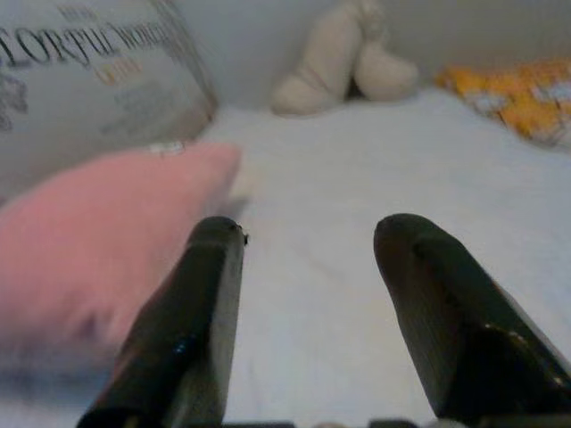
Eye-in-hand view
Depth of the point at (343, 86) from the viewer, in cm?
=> roughly 110.3 cm
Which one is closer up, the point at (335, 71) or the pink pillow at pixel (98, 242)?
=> the pink pillow at pixel (98, 242)
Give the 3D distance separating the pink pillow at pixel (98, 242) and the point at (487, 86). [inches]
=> roughly 43.7 in
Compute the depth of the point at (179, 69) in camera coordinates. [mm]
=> roughly 1056 mm
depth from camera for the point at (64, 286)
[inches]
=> roughly 10.6 in
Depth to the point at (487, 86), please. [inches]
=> roughly 40.8 in
